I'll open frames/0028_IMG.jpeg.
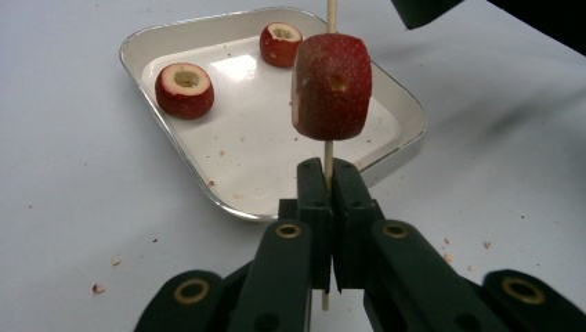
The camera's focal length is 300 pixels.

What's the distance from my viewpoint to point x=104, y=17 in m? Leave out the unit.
0.21
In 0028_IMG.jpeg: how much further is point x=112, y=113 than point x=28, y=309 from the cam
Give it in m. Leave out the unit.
0.06
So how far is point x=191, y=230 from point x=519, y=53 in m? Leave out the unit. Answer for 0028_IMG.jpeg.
0.38
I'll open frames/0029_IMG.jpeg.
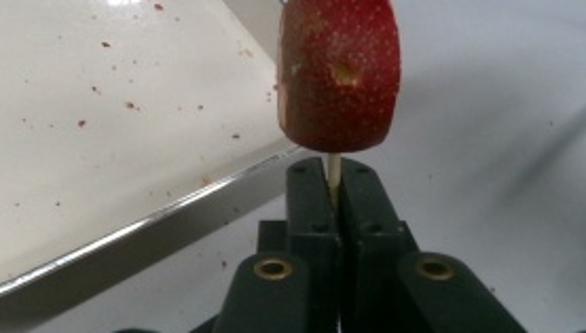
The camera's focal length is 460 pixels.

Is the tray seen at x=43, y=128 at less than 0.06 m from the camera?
no
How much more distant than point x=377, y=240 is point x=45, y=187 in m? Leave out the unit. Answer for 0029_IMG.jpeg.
0.05
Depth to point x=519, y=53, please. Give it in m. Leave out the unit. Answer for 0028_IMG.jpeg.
0.33
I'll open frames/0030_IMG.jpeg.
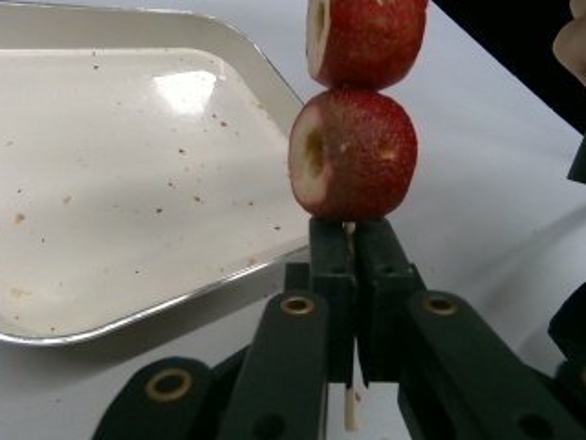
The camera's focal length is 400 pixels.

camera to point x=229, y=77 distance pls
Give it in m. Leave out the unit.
0.22
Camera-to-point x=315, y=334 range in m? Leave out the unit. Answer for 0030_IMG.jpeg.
0.06
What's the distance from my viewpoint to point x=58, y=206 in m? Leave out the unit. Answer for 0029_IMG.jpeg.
0.12
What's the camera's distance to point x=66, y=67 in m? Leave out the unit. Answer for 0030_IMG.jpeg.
0.18
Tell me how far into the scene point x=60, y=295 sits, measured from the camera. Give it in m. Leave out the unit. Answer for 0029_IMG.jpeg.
0.11
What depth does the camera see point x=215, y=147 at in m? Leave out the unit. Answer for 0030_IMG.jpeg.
0.18
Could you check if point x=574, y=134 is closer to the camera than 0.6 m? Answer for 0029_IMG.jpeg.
yes
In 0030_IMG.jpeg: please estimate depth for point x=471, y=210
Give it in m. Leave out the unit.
0.23
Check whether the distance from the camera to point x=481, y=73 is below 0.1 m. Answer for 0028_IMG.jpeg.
no
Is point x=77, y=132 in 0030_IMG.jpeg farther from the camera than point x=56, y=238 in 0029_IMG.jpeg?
yes
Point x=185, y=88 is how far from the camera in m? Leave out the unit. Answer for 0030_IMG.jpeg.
0.20
